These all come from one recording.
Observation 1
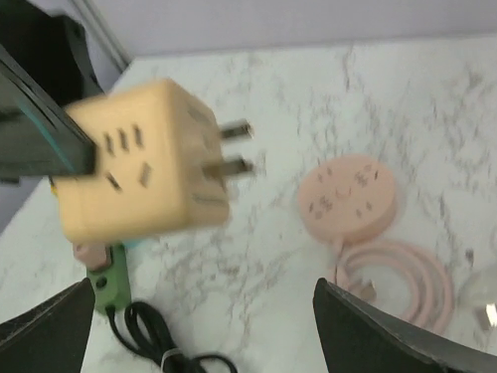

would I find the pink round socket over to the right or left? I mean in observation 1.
right

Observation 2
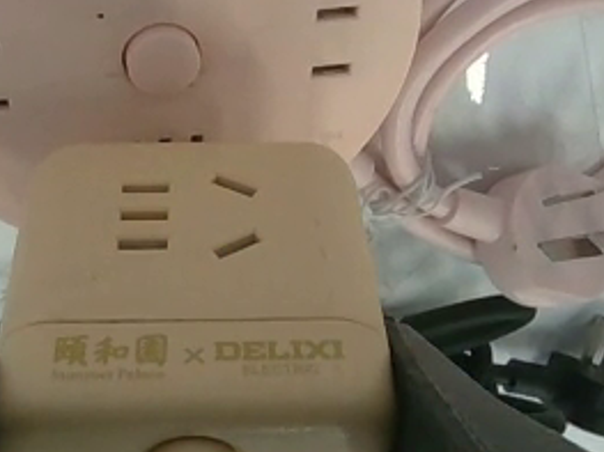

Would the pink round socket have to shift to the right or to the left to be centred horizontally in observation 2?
right

